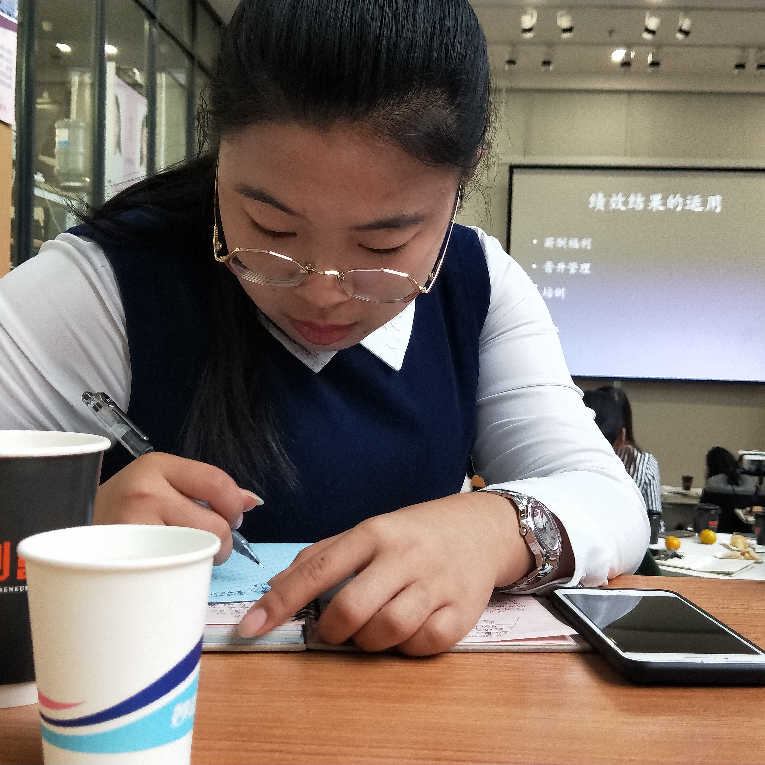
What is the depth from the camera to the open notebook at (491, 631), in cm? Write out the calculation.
Edge pixels: (202, 648), (589, 648)
True size across the view ≈ 26.7 cm
Apparent size = 589 - 202 = 387 px
Focal length ≈ 740 px
Depth = focal length · true size / apparent size = 740 · 26.7 / 387 = 51.1 cm
